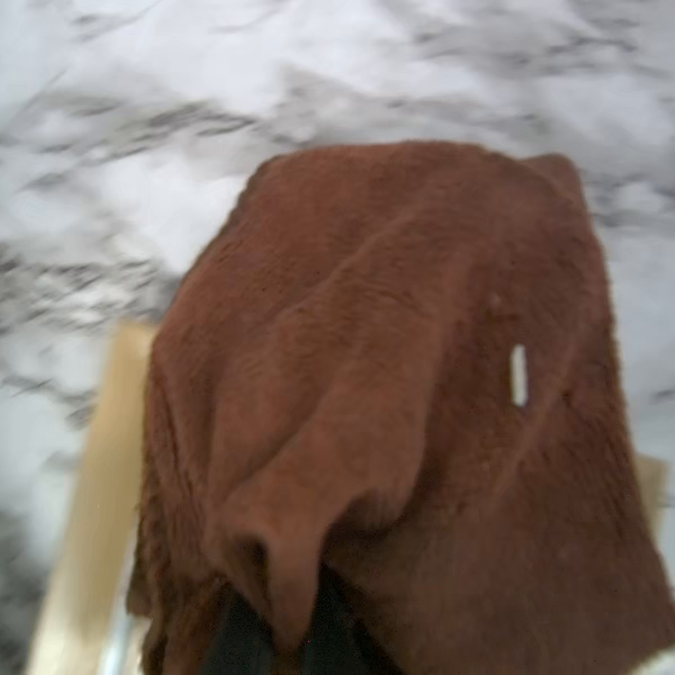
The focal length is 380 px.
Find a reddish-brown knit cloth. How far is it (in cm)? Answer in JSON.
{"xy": [306, 307], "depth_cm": 9.0}
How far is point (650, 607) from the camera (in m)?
0.09
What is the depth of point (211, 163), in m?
0.12
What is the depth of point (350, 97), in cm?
11.7
